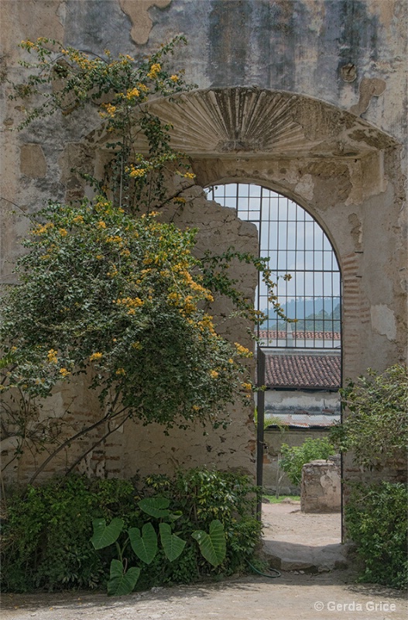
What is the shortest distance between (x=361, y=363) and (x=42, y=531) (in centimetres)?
340

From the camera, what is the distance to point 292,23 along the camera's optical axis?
788cm

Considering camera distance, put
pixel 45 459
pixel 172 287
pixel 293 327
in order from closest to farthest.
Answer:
pixel 172 287 → pixel 45 459 → pixel 293 327

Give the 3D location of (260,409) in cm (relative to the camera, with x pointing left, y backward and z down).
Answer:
(-61, -875, 108)

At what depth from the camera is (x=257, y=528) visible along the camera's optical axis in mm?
7023

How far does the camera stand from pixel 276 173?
8.30 metres

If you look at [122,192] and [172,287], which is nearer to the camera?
[172,287]

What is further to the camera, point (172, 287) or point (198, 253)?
point (198, 253)

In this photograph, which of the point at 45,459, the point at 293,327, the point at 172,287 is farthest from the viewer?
the point at 293,327

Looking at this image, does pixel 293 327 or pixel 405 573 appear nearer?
pixel 405 573

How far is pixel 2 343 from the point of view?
638cm

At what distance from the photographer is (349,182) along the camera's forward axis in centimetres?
822

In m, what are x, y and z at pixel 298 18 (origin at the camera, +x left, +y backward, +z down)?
(-0.92, -7.88, -2.84)

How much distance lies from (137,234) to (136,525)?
7.85ft

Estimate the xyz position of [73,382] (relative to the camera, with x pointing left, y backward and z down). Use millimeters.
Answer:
(1195, -7383, 661)

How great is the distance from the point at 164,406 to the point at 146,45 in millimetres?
3722

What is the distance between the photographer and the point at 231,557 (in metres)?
6.79

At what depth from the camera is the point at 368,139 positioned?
788 centimetres

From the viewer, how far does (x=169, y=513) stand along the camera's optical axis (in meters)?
6.70

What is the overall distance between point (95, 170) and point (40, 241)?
1.42 meters

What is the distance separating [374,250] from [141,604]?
13.2 feet

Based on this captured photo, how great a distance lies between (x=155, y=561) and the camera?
644 centimetres

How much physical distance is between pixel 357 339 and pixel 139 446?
93.0 inches
